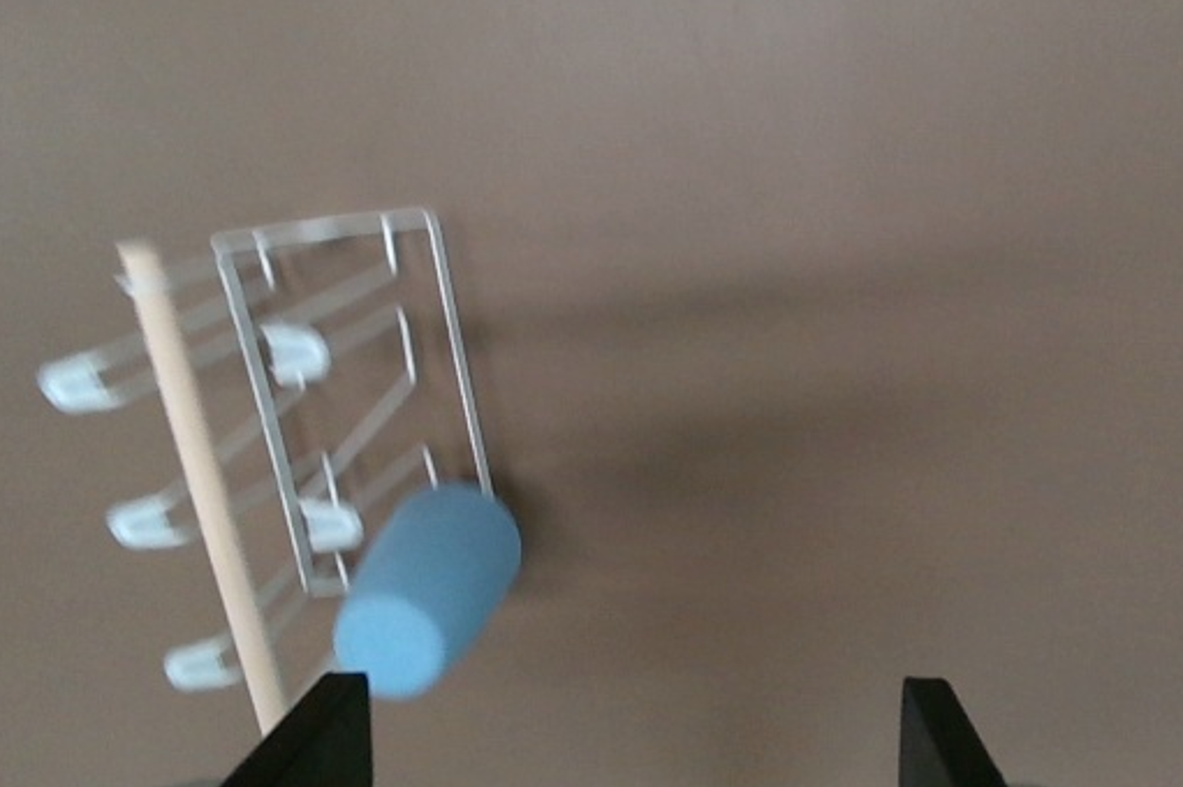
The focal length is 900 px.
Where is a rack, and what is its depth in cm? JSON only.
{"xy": [346, 378], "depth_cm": 54.1}
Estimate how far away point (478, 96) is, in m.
0.493
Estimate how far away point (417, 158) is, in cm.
50.4
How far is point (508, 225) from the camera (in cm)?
51.2
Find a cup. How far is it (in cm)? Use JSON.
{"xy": [429, 589], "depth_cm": 43.2}
